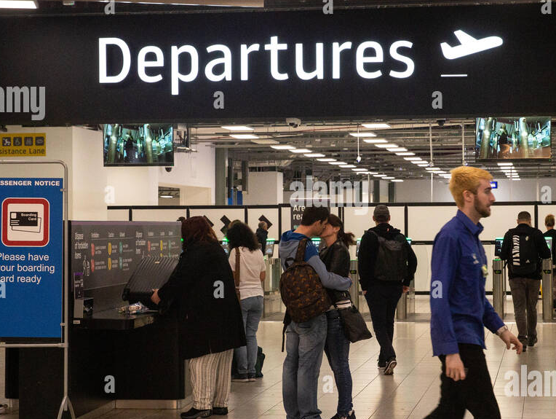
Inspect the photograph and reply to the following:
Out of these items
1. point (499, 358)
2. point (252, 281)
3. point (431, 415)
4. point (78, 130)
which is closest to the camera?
point (431, 415)

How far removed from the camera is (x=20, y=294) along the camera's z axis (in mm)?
6365

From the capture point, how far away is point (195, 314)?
675cm

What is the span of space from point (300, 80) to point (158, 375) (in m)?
2.54

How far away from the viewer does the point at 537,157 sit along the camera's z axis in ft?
47.9

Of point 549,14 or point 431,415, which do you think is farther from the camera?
point 549,14

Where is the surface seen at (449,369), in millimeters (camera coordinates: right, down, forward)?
(741, 693, 4030)

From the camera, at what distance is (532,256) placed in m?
11.0

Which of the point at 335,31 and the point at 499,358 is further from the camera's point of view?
the point at 499,358

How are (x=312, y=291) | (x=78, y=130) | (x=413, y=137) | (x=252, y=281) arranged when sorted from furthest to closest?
1. (x=413, y=137)
2. (x=78, y=130)
3. (x=252, y=281)
4. (x=312, y=291)

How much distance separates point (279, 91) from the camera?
6.54 m

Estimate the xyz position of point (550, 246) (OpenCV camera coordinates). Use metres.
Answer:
(4.49, 0.61, 15.30)

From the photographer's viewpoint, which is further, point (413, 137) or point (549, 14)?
point (413, 137)

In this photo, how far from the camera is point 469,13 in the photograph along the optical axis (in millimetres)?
6449

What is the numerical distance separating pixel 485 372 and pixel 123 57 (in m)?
3.72

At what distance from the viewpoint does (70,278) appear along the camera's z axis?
21.4 ft

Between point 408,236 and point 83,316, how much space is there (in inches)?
496

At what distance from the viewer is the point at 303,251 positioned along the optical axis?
6.19m

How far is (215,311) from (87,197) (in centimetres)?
1162

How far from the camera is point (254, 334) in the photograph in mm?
8884

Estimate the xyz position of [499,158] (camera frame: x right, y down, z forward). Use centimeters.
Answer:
(351, -81, 1476)

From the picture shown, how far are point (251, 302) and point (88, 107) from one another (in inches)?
102

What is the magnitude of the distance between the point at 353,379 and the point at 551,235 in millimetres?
7102
